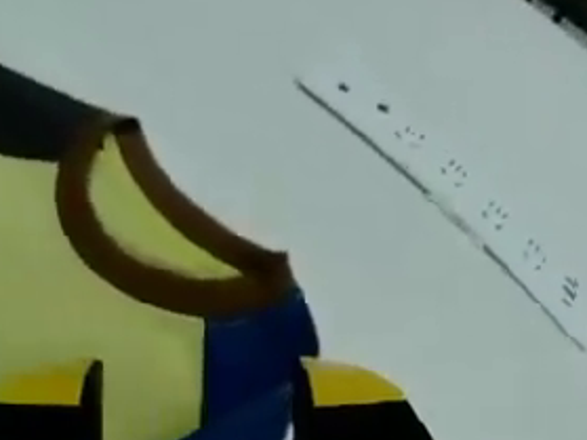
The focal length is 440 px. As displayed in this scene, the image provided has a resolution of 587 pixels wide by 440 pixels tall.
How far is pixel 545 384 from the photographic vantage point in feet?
0.759

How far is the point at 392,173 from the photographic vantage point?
0.954 feet

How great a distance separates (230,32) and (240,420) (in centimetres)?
28.8

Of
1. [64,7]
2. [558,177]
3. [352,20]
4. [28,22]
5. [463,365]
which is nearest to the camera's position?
[463,365]

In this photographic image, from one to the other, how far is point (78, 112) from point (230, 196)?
4.15 inches

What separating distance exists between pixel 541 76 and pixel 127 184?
1.633 ft

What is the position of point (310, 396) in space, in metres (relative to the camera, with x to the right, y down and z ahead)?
(0.005, 0.039, 0.093)

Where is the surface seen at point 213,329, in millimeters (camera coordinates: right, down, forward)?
(-34, 49, 193)

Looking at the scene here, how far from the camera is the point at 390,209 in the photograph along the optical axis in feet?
0.893

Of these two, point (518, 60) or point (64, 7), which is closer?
point (64, 7)

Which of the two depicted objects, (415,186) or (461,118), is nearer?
(415,186)

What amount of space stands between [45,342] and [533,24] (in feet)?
2.452

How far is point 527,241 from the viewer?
294mm

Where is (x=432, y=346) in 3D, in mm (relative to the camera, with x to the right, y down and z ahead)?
(76, 68, 226)

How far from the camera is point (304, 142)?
0.284 metres

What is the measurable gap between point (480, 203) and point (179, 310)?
0.720ft

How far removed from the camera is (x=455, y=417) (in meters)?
0.206

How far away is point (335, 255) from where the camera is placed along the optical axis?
0.241m

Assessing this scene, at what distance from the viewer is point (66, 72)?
0.262m

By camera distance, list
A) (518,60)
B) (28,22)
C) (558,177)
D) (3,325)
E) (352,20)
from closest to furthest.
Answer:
1. (3,325)
2. (28,22)
3. (558,177)
4. (352,20)
5. (518,60)

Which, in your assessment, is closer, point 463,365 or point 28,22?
point 463,365

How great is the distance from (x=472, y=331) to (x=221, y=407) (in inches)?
5.78

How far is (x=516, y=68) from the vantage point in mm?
459
